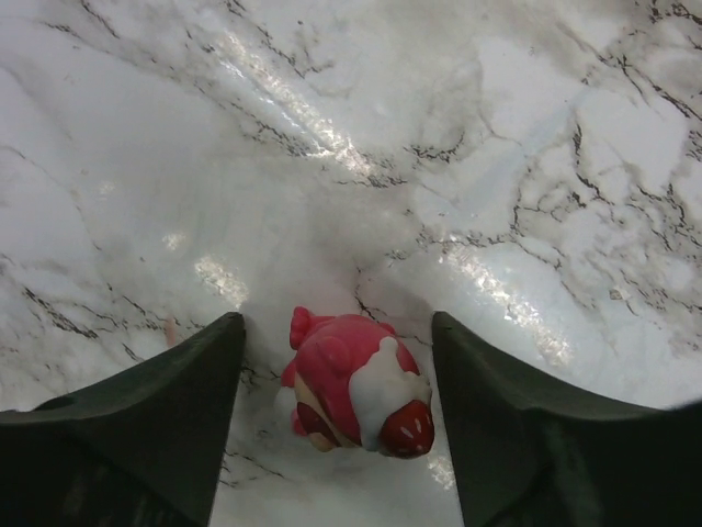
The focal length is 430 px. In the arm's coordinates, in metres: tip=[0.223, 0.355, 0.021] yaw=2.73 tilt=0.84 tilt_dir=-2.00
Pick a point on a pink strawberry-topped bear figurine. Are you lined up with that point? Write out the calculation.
Pink strawberry-topped bear figurine: pixel (362, 390)
Where the gripper would land if lowered vertically: (336, 322)
Gap right in the picture ≈ 0.008 m
Gap up in the picture ≈ -0.013 m
Picture right, in the arm's axes = (cos(yaw), sin(yaw)) = (cos(2.73), sin(2.73)) = (-0.916, 0.400)
Picture up, in the arm's axes = (-sin(yaw), cos(yaw)) = (-0.400, -0.916)
Move = gap right × picture right + gap up × picture up = 0.008 × (-0.916, 0.400) + (-0.013) × (-0.400, -0.916) = (-0.002, 0.015) m
New position = tip + move = (0.223, 0.355) + (-0.002, 0.015) = (0.221, 0.370) m
Distance to move = √((-0.002)² + 0.015²) = 0.015 m
Lined up (within 0.02 m)? 0.015 < 0.02, so yes
